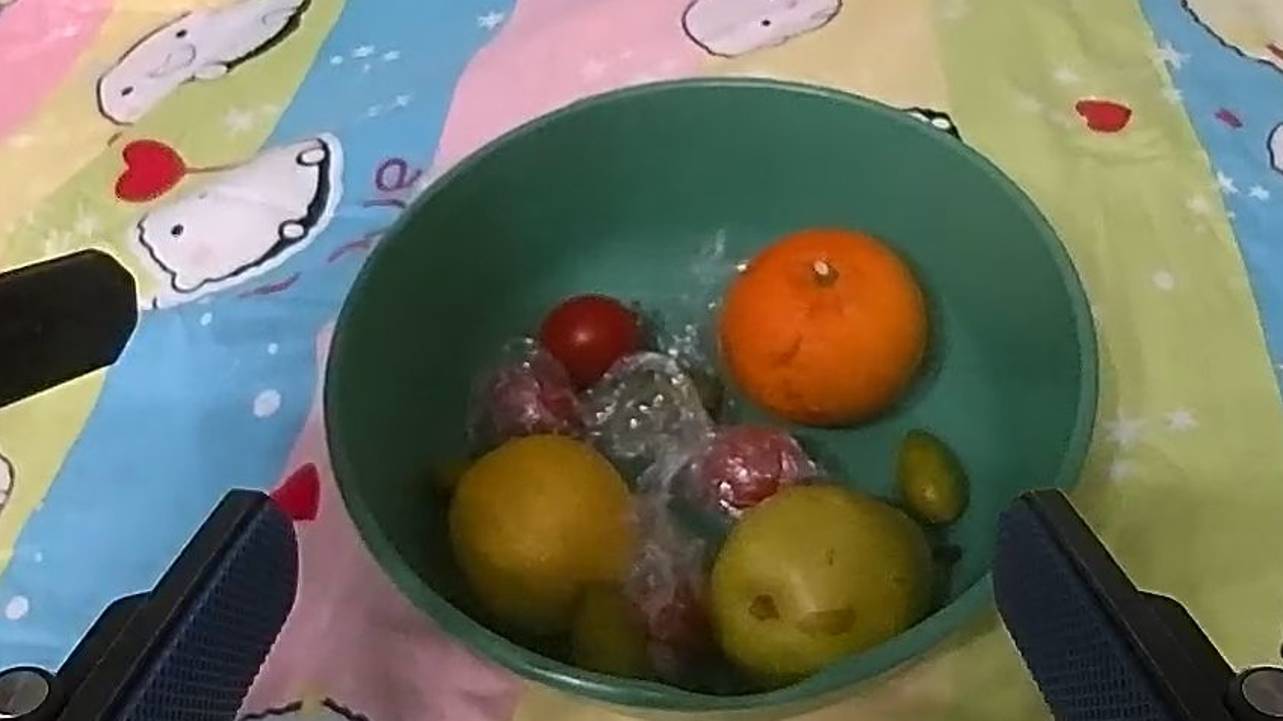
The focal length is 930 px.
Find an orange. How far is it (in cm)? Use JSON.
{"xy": [819, 325], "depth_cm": 27.5}
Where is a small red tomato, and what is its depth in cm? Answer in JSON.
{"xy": [593, 336], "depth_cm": 31.3}
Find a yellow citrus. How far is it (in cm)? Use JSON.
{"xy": [540, 532], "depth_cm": 23.6}
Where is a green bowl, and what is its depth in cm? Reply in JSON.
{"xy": [1051, 295], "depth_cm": 24.3}
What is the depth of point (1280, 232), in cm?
33.5
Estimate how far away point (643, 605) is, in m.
0.231
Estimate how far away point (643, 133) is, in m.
0.320
